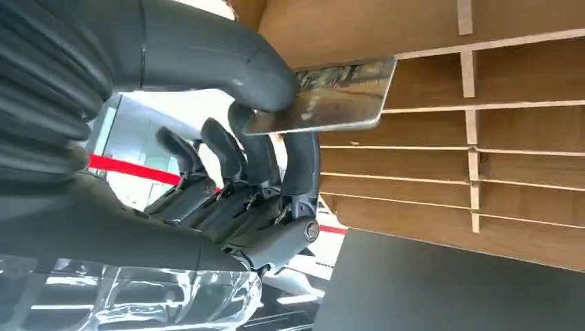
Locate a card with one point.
(324, 96)

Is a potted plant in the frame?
No.

